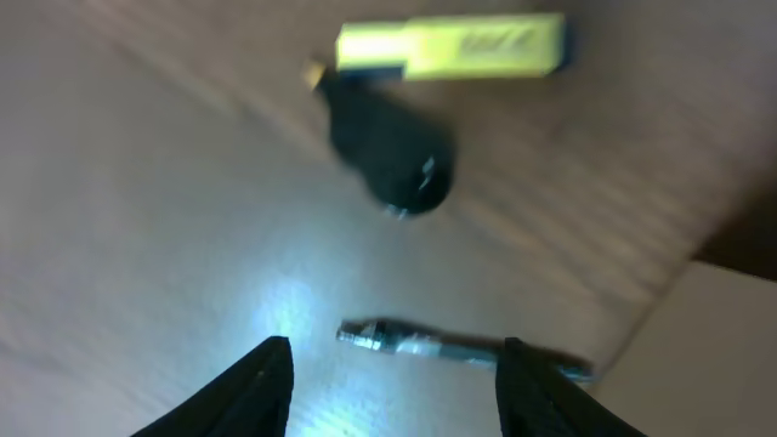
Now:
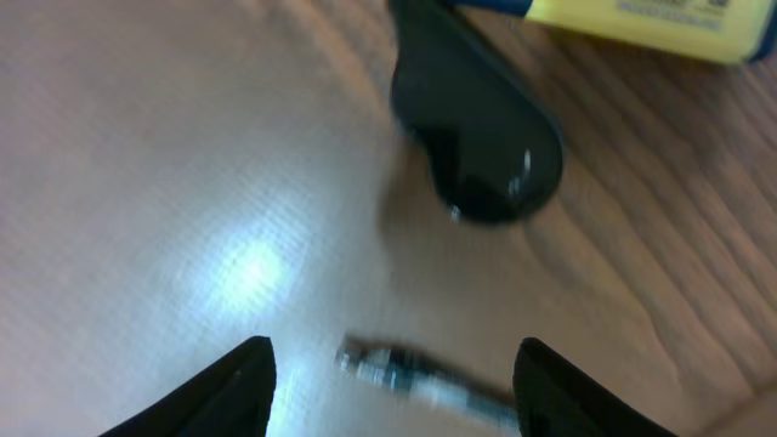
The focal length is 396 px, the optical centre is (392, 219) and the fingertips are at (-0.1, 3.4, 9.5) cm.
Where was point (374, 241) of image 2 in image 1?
[348, 247]
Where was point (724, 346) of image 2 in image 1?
[620, 268]
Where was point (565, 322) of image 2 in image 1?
[498, 274]
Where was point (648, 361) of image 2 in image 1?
[569, 290]
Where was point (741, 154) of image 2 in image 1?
[583, 127]
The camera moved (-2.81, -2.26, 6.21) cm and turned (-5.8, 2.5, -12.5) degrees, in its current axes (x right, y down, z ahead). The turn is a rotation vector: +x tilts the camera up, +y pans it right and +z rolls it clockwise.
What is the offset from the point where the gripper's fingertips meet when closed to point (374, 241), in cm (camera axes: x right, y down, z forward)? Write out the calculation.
Same point in image 1: (348, 247)
Lens distortion: small
Corrected for the turn = (348, 247) rotated by (5.8, -2.5, 12.5) degrees = (330, 195)
Shift in y = 195 - 241 = -46 px
Pixels from centre = 195 - 219 = -24 px
Depth = (focal length * move down - pixels from centre * move ahead) / shift = (396 * (-2.26) - (-24) * 6.21) / (-46) = (-894.96 - (-149.04)) / (-46) = -745.92 / (-46) = 16.2 cm
Right of the camera = (x - centre x) * depth / focal length = (374 - 392) * 16.2 / 396 = -0.7 cm
Down from the camera = (y - centre y) * depth / focal length = (241 - 219) * 16.2 / 396 = 0.9 cm
From the fingertips = (right, down, depth) - fingertips = (-0.7, 0.9, 16.2) - (-0.1, 3.4, 9.5) = (-0.6, -2.5, 6.7) cm
Would closing now pinch that exact spot? no
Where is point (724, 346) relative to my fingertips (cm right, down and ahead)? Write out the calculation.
Same point in image 1: (620, 268)
Lens distortion: small
Corrected for the turn = (620, 268) rotated by (5.8, -2.5, 12.5) degrees = (584, 272)
Shift in x = 584 - 724 = -140 px
Pixels from centre = 584 - 392 = 192 px
Depth = (focal length * move right - pixels from centre * move ahead) / shift = (396 * (-2.81) - 192 * 6.21) / (-140) = (-1112.76 - 1192.32) / (-140) = -2305.08 / (-140) = 16.5 cm
Right of the camera ≈ 14.1 cm
Down from the camera ≈ 5.4 cm
From the fingertips = (right, down, depth) - fingertips = (14.1, 5.4, 16.5) - (-0.1, 3.4, 9.5) = (14.2, 2.0, 7.0) cm
Would closing now pinch that exact spot? no
